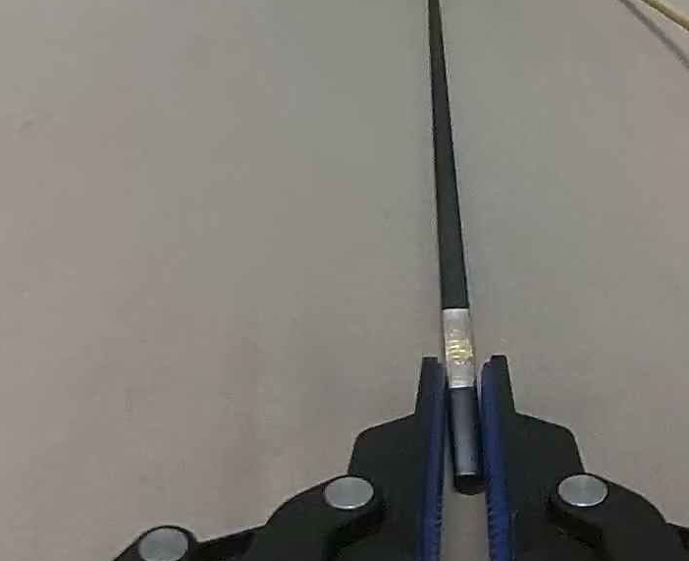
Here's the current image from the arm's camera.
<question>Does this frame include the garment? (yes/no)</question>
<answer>No</answer>
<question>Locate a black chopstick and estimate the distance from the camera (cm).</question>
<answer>column 443, row 141, 17.7 centimeters</answer>
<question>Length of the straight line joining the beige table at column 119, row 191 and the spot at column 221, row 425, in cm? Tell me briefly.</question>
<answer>Looks like 9.0 centimeters.</answer>
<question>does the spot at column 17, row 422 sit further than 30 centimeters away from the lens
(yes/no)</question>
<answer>No</answer>
